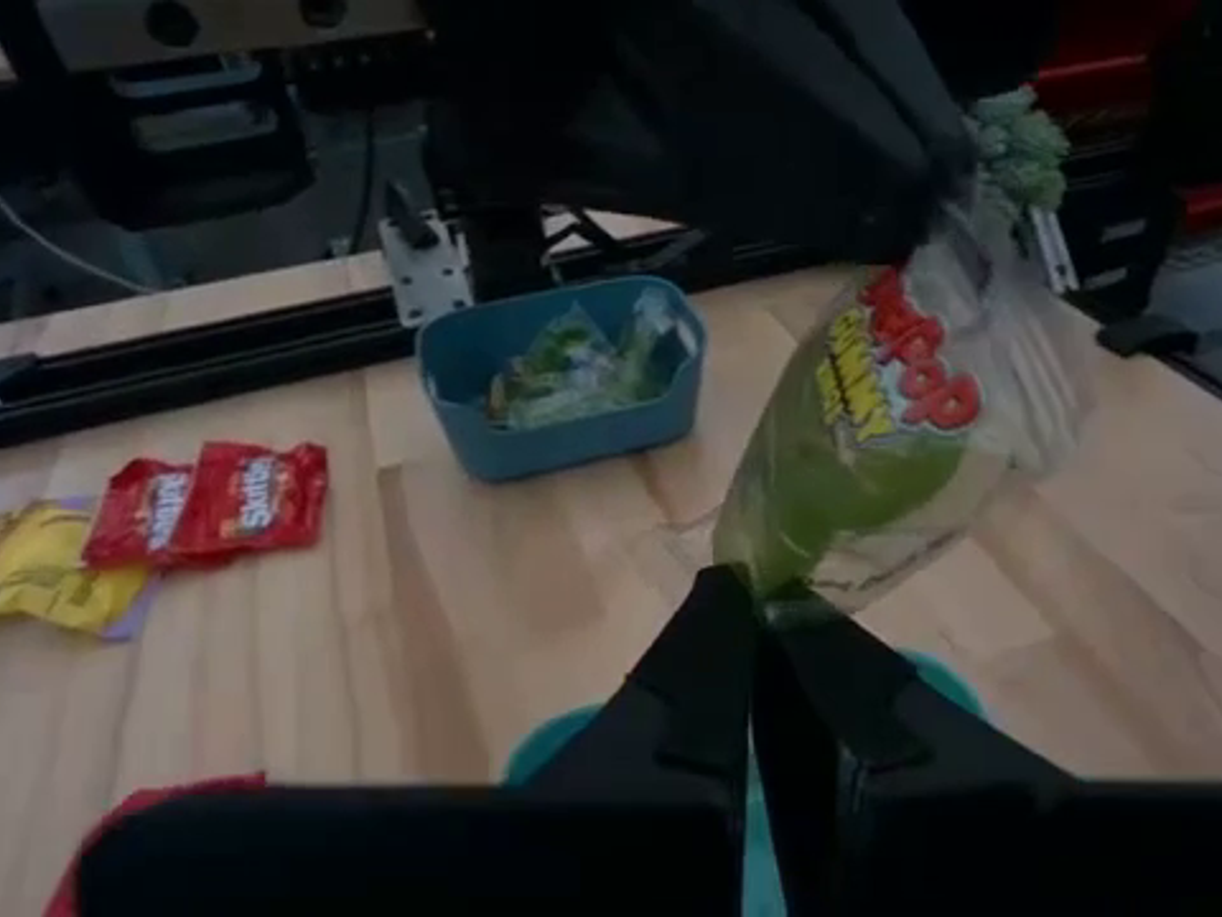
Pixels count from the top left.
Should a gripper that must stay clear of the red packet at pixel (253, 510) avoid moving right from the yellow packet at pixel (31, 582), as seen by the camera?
yes
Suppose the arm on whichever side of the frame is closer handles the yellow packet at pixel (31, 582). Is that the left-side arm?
yes
